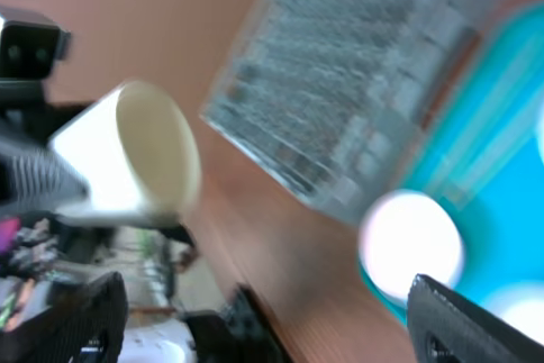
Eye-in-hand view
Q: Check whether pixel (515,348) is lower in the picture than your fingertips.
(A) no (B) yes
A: B
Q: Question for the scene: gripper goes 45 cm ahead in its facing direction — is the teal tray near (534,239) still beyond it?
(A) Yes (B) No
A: B
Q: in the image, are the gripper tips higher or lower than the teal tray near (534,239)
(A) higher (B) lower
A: B
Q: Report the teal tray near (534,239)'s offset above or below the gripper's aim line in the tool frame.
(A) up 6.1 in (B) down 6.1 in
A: B
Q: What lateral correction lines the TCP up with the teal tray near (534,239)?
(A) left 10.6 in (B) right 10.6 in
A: B
